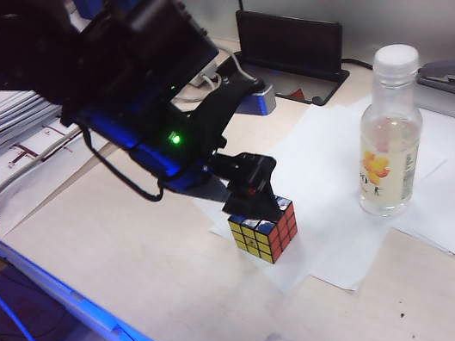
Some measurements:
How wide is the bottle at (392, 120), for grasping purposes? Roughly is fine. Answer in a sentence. To fit around the bottle at (392, 120), the fingers should spread 6cm.
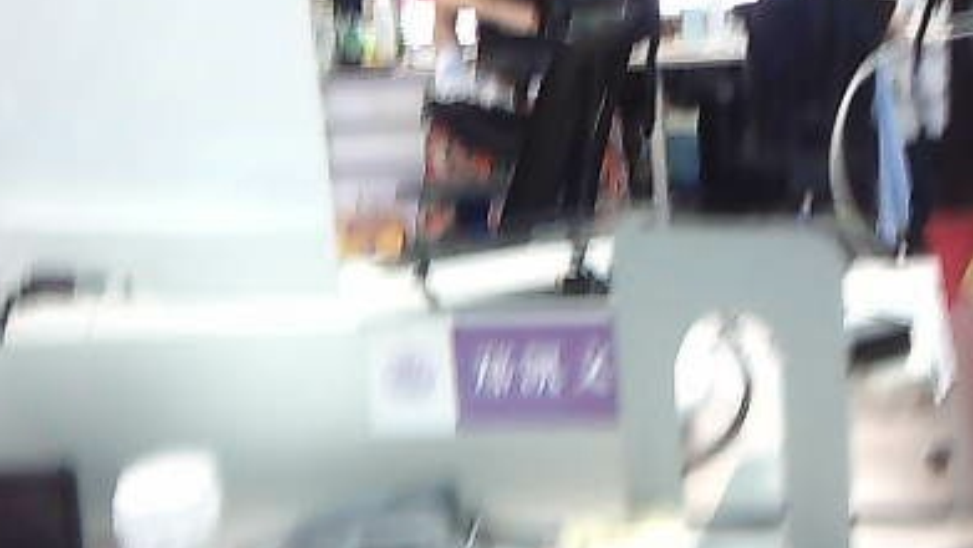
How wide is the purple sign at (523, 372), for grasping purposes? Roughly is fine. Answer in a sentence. To fit around the purple sign at (523, 372), the fingers should spread 7cm.
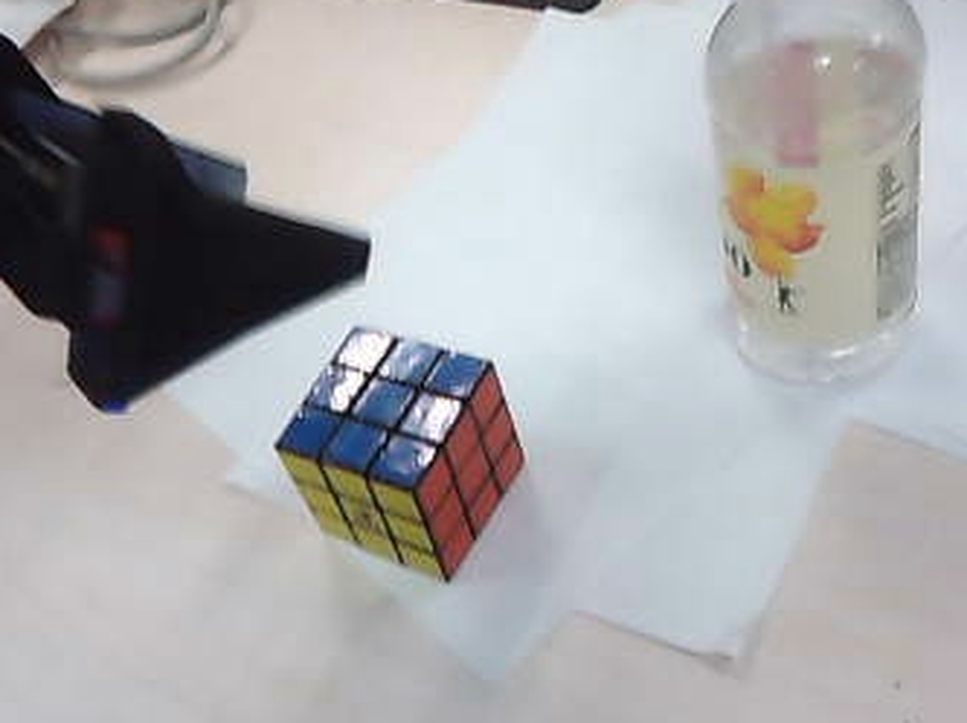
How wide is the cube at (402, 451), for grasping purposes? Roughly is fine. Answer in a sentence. To fit around the cube at (402, 451), the fingers should spread 8cm.
